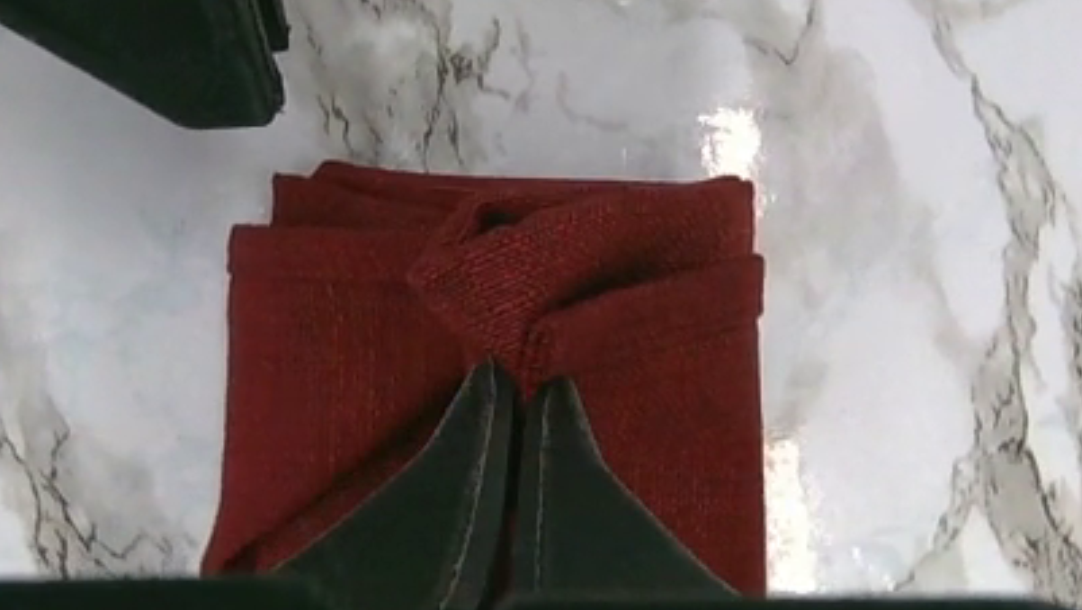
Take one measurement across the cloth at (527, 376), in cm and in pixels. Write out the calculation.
Actual size ≈ 9.3 cm
Edges: (229, 366), (758, 385)
Size in the image = √((758 - 229)² + (385 - 366)²) = 529 px
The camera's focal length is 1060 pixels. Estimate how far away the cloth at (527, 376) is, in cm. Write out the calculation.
Depth = focal length · actual size / size in the image = 1060 · 9.3 / 529 = 18.6 cm
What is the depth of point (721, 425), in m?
0.170
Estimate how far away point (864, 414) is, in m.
0.214
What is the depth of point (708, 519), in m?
0.174
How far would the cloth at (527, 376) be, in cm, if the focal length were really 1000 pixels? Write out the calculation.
Depth = focal length · actual size / size in the image = 1000 · 9.3 / 529 = 17.6 cm
